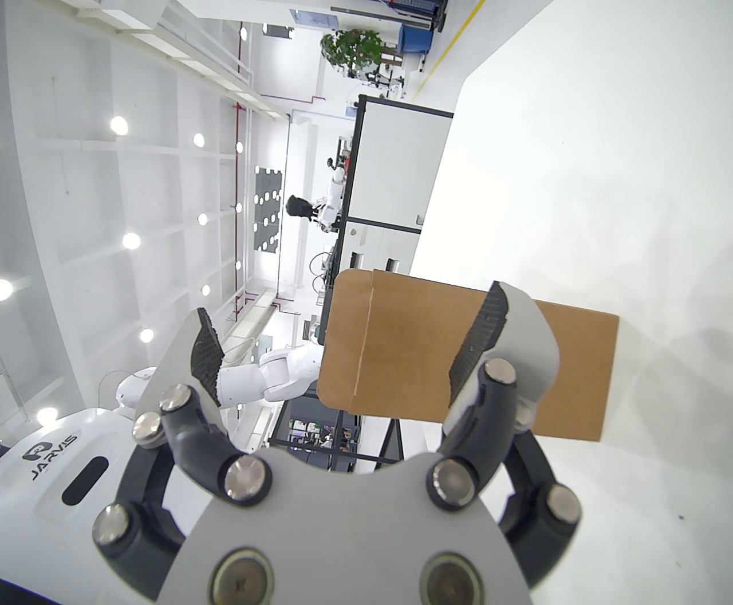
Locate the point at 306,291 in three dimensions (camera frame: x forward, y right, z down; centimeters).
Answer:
(644.9, -121.7, 1.6)

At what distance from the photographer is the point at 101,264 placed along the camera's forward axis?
3.538 metres

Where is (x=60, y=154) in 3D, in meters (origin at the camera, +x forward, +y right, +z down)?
(2.899, -3.421, -1.564)

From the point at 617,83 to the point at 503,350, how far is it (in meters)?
0.256

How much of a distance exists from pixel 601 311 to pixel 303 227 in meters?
6.264

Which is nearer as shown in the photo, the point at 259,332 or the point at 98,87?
the point at 98,87

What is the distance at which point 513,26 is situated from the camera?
169.3cm

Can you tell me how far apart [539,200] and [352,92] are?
647.3cm

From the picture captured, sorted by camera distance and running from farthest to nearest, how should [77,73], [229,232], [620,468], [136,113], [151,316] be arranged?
[229,232]
[151,316]
[136,113]
[77,73]
[620,468]

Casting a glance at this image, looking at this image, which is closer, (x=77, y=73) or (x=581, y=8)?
(x=581, y=8)

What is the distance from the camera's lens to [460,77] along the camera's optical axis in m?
2.610

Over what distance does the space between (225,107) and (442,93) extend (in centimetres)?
429.8

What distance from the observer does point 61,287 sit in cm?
311.2

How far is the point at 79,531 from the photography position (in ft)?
0.925

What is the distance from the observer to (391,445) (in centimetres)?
147.5

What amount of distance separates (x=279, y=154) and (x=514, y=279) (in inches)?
265.25

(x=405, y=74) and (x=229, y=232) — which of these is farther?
(x=229, y=232)

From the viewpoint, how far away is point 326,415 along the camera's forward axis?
3.940 m

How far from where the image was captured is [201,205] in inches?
196.04

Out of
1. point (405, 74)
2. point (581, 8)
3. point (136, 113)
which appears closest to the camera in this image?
point (581, 8)

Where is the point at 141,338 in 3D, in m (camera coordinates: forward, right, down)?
(4.229, -3.397, 0.759)

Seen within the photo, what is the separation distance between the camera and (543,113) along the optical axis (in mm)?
277

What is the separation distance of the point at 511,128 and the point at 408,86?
239.74 inches
